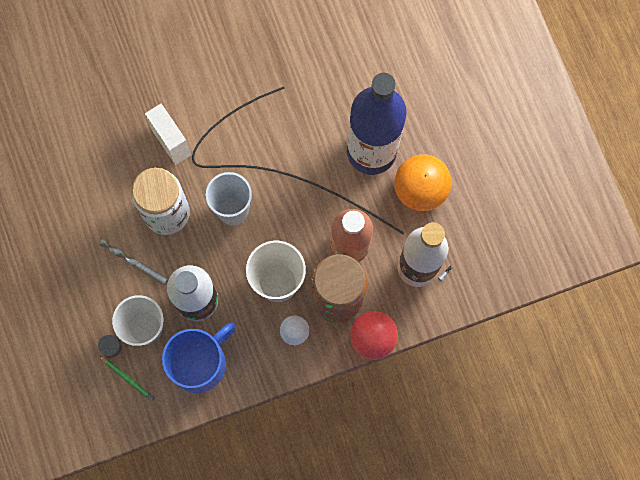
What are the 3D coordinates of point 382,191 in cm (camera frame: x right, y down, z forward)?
(9.4, -7.3, 179.2)

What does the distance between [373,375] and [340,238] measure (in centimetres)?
82.9

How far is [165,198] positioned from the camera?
1644 mm

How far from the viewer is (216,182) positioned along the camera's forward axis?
170.5 cm

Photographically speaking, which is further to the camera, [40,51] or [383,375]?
[383,375]

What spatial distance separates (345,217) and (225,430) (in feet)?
2.999

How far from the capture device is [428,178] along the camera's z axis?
1717 mm

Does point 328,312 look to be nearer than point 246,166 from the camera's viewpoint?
Yes

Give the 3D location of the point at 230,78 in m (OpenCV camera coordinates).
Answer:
(-0.137, -0.248, 1.828)

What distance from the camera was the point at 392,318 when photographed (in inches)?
68.98

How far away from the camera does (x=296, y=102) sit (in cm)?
182.1

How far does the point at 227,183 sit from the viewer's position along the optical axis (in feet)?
5.670

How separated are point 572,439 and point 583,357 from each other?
169mm

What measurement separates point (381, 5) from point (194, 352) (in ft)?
2.000

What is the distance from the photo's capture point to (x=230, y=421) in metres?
2.410

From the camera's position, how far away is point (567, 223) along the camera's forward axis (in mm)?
1784
